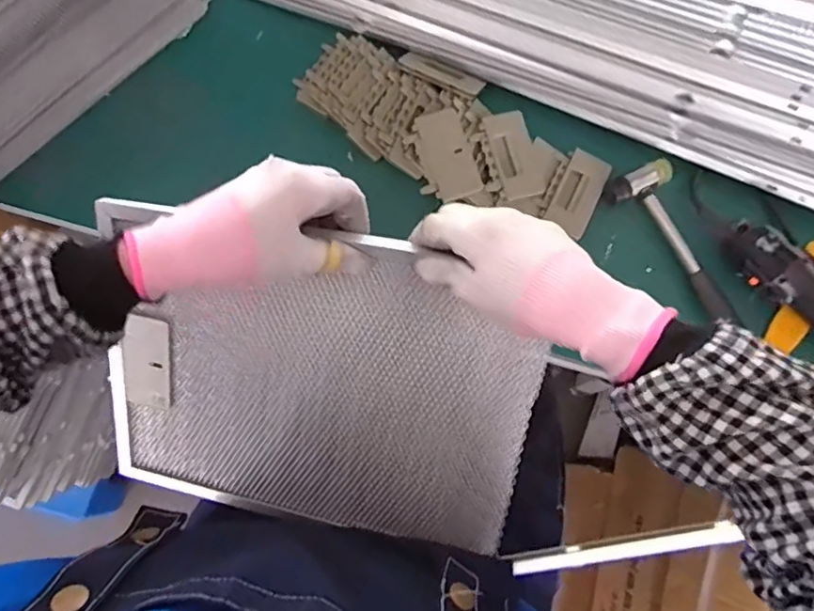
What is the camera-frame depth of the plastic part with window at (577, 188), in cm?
55.1
